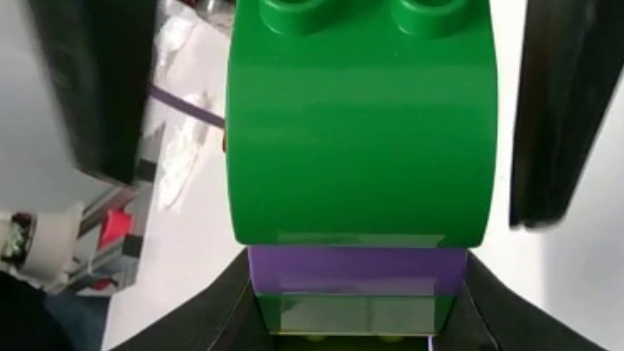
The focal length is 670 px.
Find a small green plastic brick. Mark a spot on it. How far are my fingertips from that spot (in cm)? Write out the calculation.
Where the fingertips would meet: at (355, 251), depth ≈ 14.9 cm
Small green plastic brick: at (361, 134), depth ≈ 7.6 cm
Forward = object depth − fingertip depth = 7.6 − 14.9 = -7.3 cm
Right of the fingertips ≈ 0.2 cm
Down from the fingertips ≈ -2.4 cm
Total distance = √(forward² + right² + down²) = √((-7.3)² + 0.2² + (-2.4)²) = 7.7 cm
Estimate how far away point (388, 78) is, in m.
0.08
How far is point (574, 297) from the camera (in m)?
0.33
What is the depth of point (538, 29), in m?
0.10
